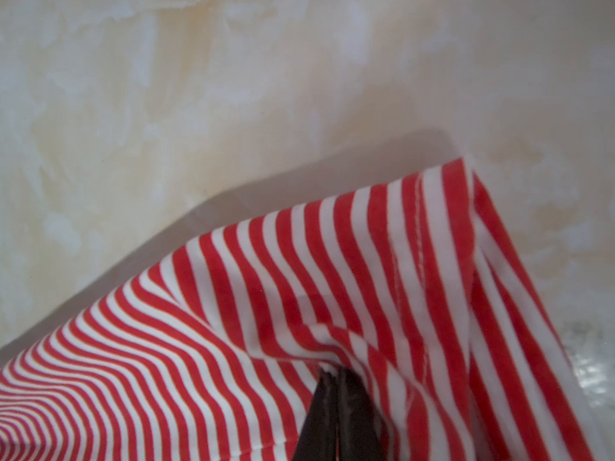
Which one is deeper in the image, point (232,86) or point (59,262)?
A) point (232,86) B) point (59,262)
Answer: B) point (59,262)
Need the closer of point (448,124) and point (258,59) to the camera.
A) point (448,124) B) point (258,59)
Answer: A) point (448,124)
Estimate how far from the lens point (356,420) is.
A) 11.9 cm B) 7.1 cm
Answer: B) 7.1 cm
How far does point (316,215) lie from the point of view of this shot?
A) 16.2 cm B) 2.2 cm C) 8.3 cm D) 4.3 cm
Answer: C) 8.3 cm
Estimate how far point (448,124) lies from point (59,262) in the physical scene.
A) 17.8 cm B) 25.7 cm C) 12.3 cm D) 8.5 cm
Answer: A) 17.8 cm
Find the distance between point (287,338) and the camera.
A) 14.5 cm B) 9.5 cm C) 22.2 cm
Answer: B) 9.5 cm
